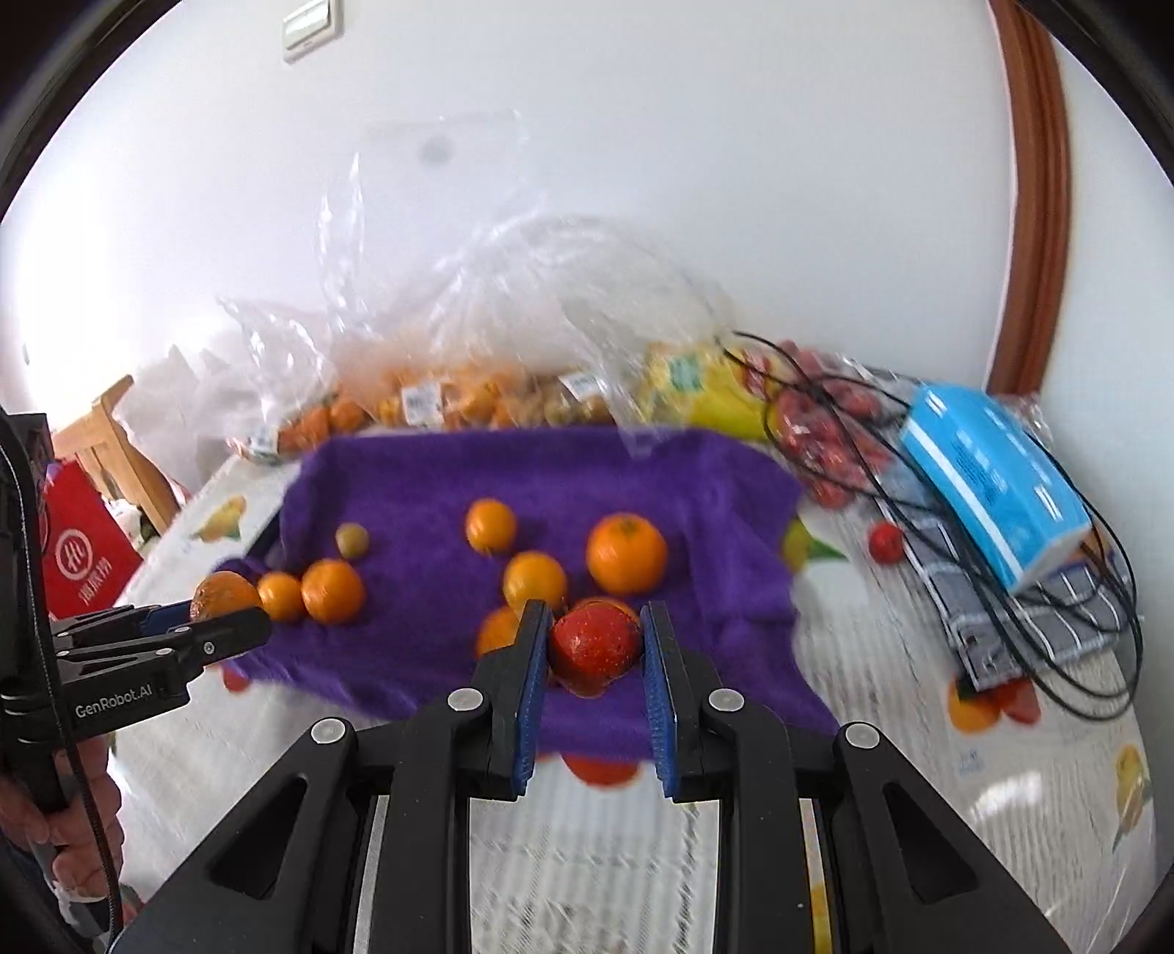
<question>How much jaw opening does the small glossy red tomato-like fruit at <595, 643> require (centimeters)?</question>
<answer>2.6</answer>
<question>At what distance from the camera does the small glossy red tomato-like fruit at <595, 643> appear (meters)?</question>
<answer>0.105</answer>
